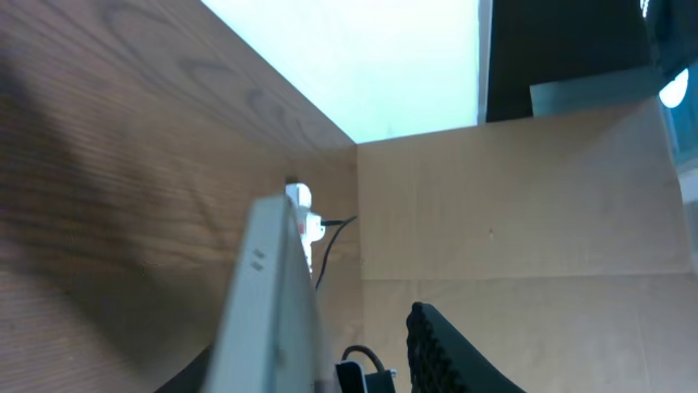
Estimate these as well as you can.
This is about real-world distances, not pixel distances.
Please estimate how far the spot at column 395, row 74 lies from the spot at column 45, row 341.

65.7 cm

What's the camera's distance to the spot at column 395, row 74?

71.5 cm

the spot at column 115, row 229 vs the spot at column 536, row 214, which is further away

the spot at column 536, row 214

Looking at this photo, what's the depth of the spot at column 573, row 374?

79.5 cm

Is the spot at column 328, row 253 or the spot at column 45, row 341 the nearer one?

the spot at column 45, row 341

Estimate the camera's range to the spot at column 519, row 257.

87.9 cm

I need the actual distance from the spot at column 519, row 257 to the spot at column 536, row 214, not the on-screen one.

11.4 cm

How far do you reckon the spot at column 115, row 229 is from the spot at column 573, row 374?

93.8 cm

